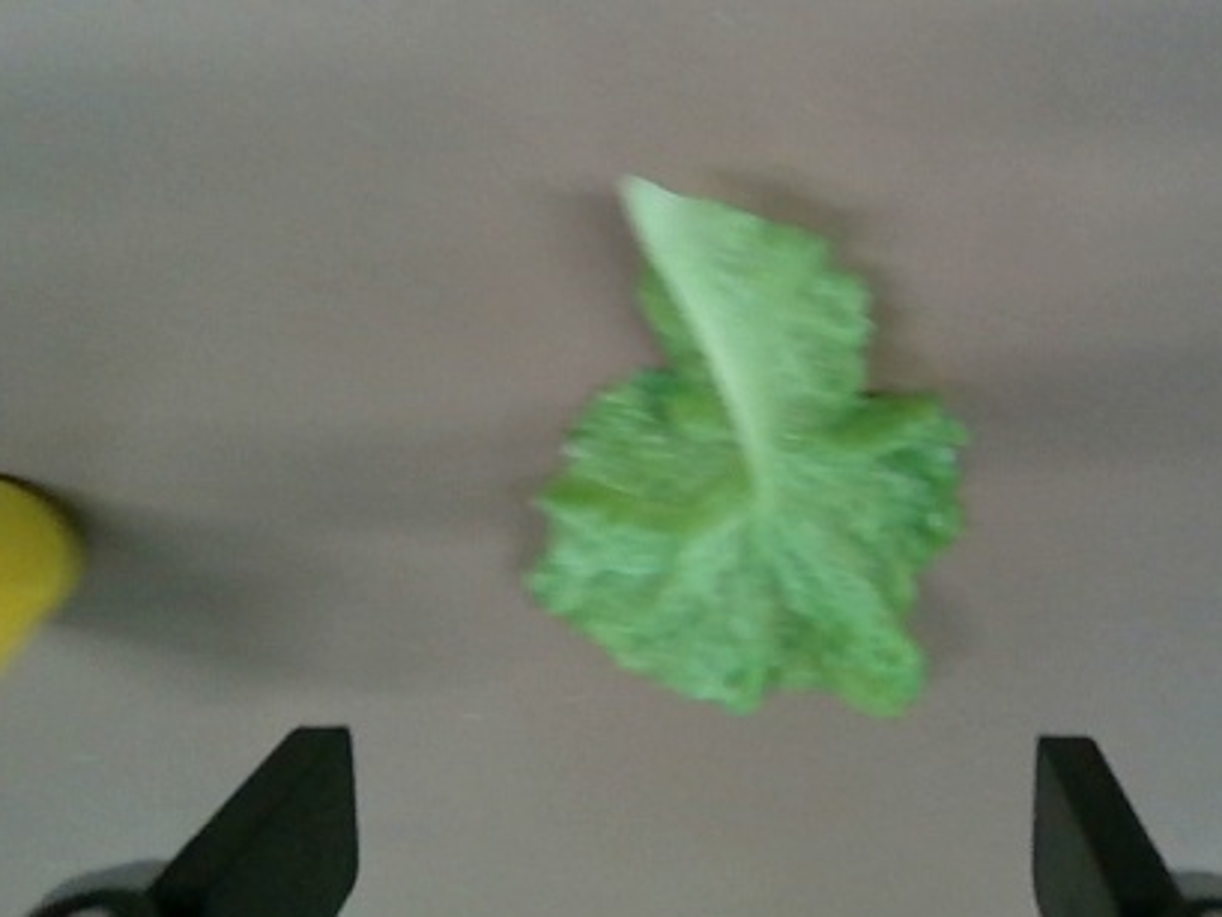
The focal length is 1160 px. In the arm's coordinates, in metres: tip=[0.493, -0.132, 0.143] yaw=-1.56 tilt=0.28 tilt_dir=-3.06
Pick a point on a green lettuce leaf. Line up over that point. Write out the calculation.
Green lettuce leaf: pixel (751, 512)
Where the gripper would land: (719, 406)
Offset right in the picture ≈ 0.007 m
Offset up in the picture ≈ -0.034 m
Picture right, in the arm's axes = (cos(yaw), sin(yaw)) = (cos(-1.56), sin(-1.56)) = (0.011, -1.000)
Picture up, in the arm's axes = (-sin(yaw), cos(yaw)) = (1.000, 0.011)
Move = offset right · picture right + offset up · picture up = 0.007 · (0.011, -1.000) + (-0.034) · (1.000, 0.011) = (-0.034, -0.007) m
Target = tip + move = (0.493, -0.132) + (-0.034, -0.007) = (0.459, -0.139) m
Distance to move = √((-0.034)² + (-0.007)²) = 0.035 m
Lined up before moving (within 0.02 m)? 0.035 ≥ 0.02, so no
